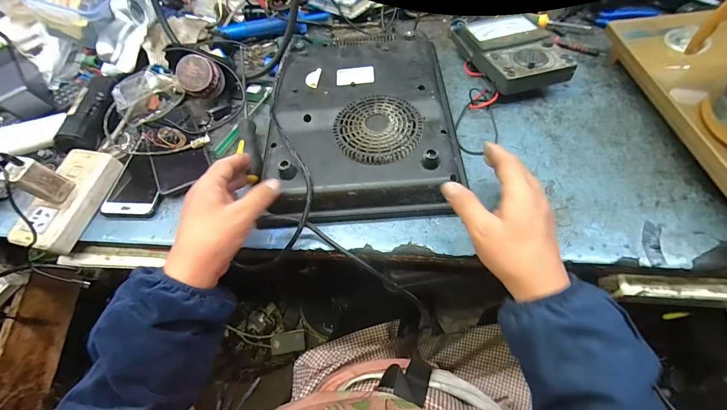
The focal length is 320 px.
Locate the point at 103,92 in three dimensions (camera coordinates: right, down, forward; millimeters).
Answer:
(-434, -188, 529)

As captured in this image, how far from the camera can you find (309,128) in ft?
1.45

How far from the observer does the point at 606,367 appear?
0.25 meters

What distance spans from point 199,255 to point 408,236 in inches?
9.13

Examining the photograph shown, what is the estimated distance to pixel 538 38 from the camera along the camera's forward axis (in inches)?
19.40

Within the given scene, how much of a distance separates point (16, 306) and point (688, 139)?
3.319ft

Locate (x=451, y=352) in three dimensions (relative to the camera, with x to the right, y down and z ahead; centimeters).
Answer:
(17.5, 29.2, 63.0)

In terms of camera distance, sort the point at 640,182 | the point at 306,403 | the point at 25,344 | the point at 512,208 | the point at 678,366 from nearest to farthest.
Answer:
1. the point at 512,208
2. the point at 306,403
3. the point at 640,182
4. the point at 25,344
5. the point at 678,366

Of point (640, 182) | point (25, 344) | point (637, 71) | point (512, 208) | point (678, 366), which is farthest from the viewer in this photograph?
point (678, 366)

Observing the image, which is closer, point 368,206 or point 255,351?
point 368,206

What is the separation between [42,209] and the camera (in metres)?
0.42

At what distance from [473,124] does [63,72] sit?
2.496 feet

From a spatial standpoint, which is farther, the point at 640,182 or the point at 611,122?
the point at 611,122

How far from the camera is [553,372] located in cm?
25.6

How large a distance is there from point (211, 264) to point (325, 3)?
0.56 metres

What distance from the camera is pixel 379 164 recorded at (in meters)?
0.40

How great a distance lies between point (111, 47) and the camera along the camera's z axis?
54.3 cm

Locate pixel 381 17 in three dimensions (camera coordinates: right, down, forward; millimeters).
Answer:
(35, -362, 613)

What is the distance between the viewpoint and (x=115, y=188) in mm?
476

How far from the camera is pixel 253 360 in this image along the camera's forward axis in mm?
1056

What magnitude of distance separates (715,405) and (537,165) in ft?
3.59

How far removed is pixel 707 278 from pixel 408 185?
35.9 centimetres

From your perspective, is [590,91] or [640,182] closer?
[640,182]
